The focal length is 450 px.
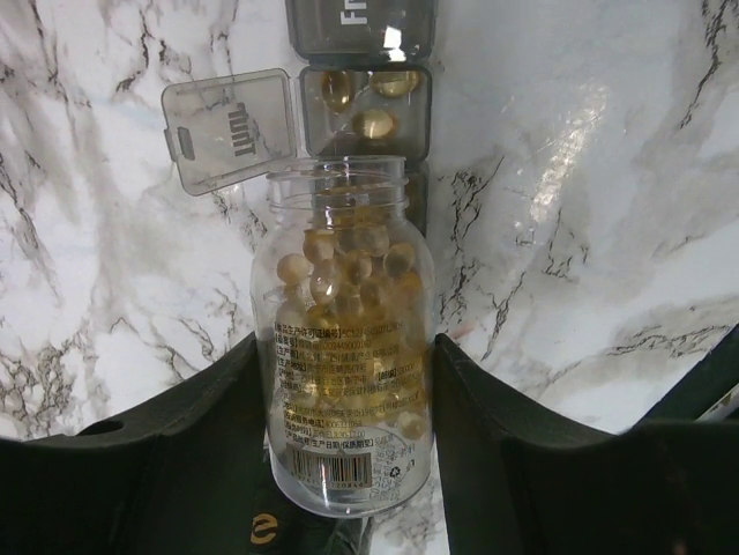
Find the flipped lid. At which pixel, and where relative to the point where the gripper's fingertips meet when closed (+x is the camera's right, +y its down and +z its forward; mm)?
(231, 127), offset (-31, -60, -29)

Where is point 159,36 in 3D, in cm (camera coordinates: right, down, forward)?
(-7.2, -8.4, 15.2)

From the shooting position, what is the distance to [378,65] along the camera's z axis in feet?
0.41

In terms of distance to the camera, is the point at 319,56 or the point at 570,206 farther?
the point at 570,206

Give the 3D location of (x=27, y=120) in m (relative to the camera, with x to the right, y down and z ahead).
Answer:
(-0.140, -0.065, 0.181)

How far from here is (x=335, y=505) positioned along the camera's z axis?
12.0 cm

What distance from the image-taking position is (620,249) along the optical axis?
6.29 inches

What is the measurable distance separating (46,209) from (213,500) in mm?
180

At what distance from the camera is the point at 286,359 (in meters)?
0.11

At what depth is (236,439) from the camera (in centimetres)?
10.5

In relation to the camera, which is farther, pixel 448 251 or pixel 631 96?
pixel 448 251

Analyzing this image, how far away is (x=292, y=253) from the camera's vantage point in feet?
0.36

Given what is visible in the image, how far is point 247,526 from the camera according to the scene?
11.5 cm

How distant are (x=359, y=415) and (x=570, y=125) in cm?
10.9

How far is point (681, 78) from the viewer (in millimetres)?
129

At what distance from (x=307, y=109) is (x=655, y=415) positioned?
19.2cm

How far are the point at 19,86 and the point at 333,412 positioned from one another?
177 millimetres

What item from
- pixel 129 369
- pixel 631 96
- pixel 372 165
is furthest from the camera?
pixel 129 369

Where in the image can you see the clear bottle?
[343, 382]
